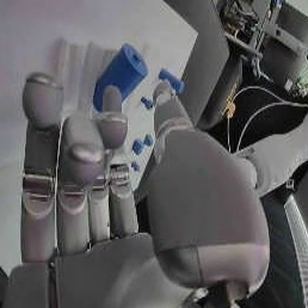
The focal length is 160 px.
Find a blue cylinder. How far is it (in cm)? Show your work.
Position in the image: (119, 75)
Endpoints: (105, 70), (131, 92)
Apparent size = √((131 − 105)² + (92 − 70)²) = 34 px
Actual size ≈ 3.2 cm
Distance = focal length × actual size ÷ apparent size = 160 × 3.2 ÷ 34 = 15.1 cm
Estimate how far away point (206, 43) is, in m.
0.36
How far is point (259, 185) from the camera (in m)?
0.31
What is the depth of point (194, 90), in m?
0.46
